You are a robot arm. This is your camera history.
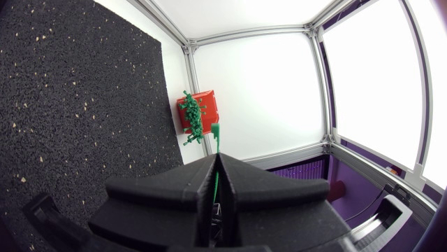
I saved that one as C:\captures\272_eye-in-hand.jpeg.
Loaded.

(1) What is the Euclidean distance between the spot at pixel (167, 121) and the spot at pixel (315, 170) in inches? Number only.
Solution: 121.7
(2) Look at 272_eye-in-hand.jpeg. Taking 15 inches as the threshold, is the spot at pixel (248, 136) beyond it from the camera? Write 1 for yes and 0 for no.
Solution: 1
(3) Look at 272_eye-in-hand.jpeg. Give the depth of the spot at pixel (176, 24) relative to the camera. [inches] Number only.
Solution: 23.4
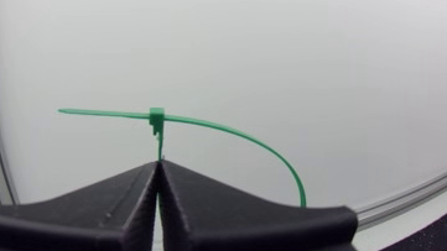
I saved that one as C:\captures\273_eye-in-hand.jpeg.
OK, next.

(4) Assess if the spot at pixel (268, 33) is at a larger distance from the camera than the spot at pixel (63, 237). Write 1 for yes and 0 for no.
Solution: 1
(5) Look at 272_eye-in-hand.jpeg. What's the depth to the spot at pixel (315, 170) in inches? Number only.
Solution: 98.4
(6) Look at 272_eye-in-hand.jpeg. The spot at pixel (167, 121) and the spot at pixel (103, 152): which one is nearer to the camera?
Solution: spot at pixel (103, 152)
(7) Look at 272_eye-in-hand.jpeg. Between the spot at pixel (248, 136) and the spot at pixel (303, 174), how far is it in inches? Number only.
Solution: 95.8
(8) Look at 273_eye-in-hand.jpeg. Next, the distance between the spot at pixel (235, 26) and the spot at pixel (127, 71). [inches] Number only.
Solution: 6.8
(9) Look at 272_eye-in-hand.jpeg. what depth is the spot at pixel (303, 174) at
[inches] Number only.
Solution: 99.8
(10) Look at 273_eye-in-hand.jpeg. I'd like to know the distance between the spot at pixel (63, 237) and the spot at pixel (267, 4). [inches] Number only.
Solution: 16.3
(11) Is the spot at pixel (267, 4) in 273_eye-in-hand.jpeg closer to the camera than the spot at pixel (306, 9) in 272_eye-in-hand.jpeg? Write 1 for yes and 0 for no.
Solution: 1
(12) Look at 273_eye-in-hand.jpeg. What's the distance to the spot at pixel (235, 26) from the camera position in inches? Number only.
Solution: 15.4
